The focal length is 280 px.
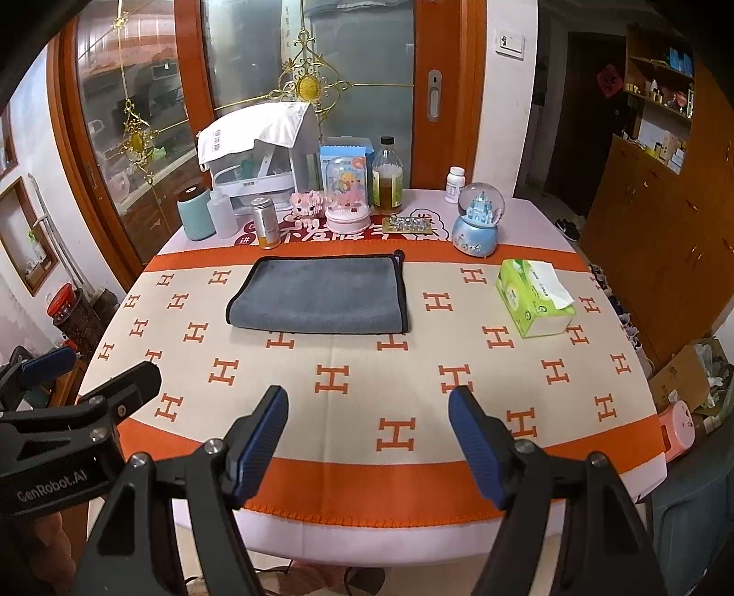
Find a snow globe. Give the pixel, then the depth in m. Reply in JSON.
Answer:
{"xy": [477, 225], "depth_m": 0.509}

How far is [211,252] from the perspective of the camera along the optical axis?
605 mm

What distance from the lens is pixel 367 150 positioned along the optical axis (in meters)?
0.593

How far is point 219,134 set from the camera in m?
0.532

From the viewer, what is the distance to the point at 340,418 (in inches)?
13.56

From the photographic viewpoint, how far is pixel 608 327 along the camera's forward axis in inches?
16.58

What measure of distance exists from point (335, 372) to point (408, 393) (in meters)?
0.106

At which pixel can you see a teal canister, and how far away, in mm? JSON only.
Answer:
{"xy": [195, 213], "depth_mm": 592}

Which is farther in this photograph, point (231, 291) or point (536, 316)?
point (231, 291)

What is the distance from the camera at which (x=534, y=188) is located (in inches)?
108.80

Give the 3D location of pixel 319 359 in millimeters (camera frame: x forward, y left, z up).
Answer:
(404, 71, -64)

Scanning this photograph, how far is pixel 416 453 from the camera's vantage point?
0.311 meters

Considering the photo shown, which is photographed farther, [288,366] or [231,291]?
[231,291]

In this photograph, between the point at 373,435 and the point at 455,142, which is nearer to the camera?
the point at 373,435

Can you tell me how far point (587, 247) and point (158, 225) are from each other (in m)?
2.958

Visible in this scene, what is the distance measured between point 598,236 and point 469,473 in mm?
2346

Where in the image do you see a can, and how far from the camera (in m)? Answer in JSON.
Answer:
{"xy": [265, 223], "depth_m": 0.551}

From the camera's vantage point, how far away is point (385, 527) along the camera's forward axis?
0.250 m

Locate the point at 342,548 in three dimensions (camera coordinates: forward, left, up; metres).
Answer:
(0.234, 0.028, -0.260)

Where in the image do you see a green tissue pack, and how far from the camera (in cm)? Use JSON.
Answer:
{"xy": [535, 298], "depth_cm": 39.3}

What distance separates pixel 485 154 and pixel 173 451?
101.7 cm
